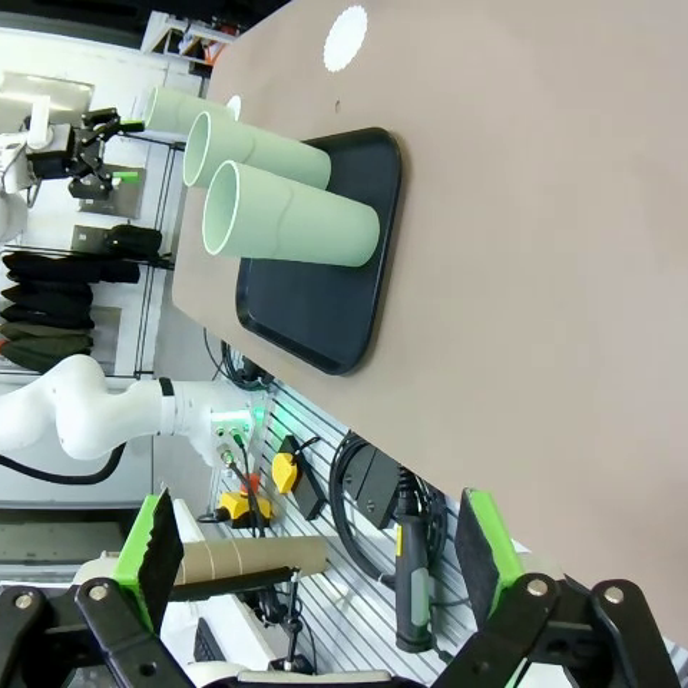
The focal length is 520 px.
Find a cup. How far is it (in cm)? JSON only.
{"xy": [263, 214], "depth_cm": 43.1}
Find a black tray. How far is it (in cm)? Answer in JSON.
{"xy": [310, 308], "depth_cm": 61.9}
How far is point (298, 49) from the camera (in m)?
0.685
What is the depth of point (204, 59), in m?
3.230
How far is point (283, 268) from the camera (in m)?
0.682
